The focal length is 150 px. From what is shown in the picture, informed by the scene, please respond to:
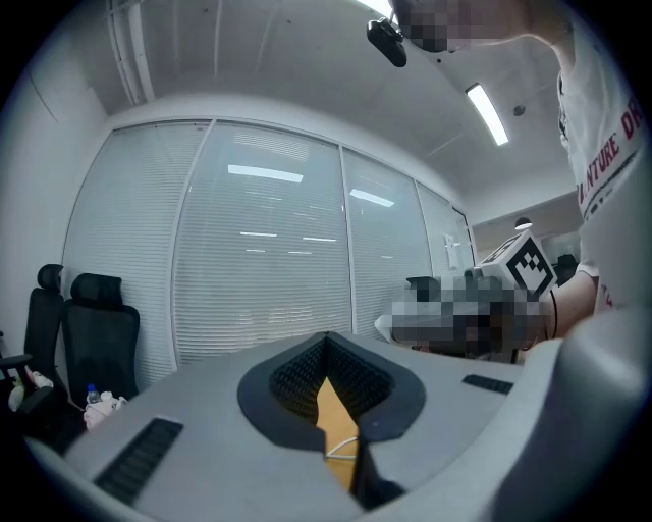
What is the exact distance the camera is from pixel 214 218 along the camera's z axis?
0.73m

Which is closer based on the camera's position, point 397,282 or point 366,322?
point 366,322

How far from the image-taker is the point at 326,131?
1.19 metres

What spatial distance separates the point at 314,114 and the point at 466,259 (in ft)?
9.65

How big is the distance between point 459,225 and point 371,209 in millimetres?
2154

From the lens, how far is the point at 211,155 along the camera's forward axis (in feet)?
2.49

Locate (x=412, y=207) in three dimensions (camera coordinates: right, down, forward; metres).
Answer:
(0.951, -0.548, 1.498)

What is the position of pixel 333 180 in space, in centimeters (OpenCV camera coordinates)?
(6.9, -59.1, 110.7)

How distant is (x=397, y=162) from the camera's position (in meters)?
1.57

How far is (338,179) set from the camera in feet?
3.70

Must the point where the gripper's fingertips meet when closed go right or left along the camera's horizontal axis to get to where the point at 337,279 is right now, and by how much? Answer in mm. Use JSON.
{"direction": "right", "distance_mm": 76}

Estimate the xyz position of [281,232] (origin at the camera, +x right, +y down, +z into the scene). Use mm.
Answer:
(-254, -146, 881)

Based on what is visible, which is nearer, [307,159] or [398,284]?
[307,159]

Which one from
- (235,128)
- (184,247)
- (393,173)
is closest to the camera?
(184,247)

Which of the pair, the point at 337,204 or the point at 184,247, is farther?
the point at 337,204

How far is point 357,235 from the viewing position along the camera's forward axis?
1.10 metres

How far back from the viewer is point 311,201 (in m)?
1.00

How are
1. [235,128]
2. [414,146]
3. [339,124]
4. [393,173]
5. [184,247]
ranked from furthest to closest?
[414,146], [393,173], [339,124], [235,128], [184,247]

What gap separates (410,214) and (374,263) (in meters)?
0.78

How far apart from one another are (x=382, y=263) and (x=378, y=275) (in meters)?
0.11

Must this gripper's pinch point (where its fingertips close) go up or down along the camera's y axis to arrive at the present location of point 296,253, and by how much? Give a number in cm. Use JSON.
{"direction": "up", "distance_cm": 7.9}

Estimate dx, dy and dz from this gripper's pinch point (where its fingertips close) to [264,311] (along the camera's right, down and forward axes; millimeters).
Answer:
(-332, 236, 659)

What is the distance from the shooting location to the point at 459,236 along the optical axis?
2033mm

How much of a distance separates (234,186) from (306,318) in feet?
2.96

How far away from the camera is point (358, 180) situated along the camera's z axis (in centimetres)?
121.4

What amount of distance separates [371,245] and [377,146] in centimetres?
123.4

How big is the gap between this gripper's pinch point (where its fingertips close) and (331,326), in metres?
0.88
